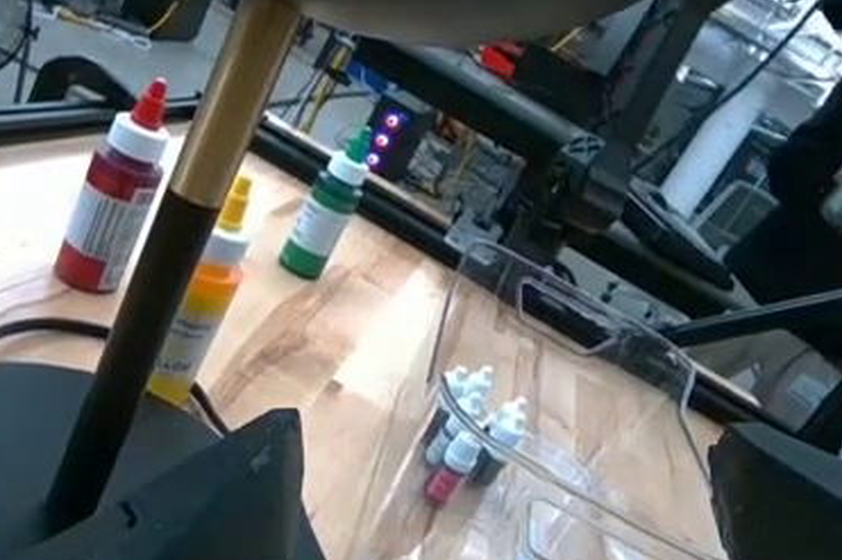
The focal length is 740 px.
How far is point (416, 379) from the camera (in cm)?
52.2
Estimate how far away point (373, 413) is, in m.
0.459
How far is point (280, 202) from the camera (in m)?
0.705
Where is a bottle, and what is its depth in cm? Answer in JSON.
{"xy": [121, 177], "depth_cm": 39.2}
